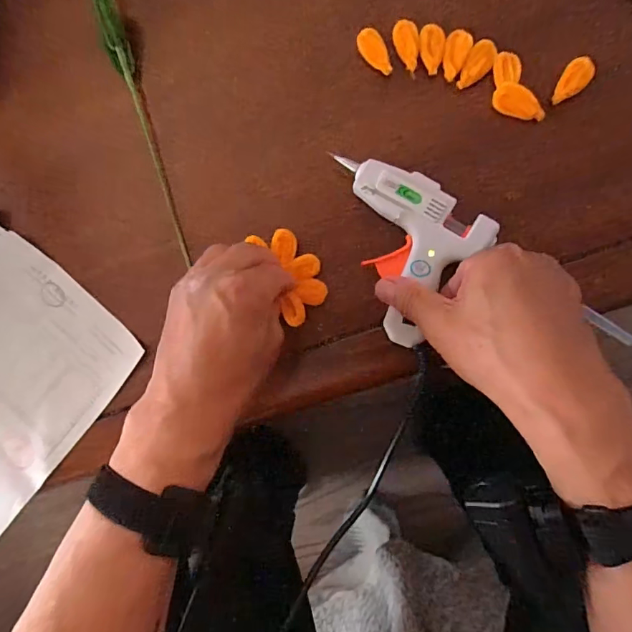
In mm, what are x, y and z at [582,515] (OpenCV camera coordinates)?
(135, 101, 232)

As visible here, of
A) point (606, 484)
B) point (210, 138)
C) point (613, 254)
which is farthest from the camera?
point (210, 138)

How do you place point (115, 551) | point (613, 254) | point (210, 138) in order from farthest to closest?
point (210, 138), point (613, 254), point (115, 551)

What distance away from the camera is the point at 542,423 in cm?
23.7

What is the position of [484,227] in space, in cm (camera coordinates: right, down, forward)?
(12.3, -6.5, 33.4)

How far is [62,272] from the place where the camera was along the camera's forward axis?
404 millimetres

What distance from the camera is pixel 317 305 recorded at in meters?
0.36

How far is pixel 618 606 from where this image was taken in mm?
231

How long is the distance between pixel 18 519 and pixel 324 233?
1.181ft

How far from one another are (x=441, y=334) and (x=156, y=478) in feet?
0.62

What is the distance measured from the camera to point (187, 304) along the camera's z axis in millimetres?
278

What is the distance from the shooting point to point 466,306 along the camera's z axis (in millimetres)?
271

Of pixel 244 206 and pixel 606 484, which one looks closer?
pixel 606 484

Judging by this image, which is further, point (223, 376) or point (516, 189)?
point (516, 189)

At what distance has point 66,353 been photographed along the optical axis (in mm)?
391

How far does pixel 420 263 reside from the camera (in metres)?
0.34

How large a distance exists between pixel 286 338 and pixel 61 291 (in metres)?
0.21

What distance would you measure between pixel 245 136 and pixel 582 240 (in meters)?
0.28

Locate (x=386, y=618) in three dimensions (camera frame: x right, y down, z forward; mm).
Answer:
(76, 327, 494)

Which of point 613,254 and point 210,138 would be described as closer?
point 613,254

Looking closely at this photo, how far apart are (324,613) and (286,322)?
1.385 ft

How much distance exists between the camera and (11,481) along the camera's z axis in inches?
15.60

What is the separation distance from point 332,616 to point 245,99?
580 millimetres
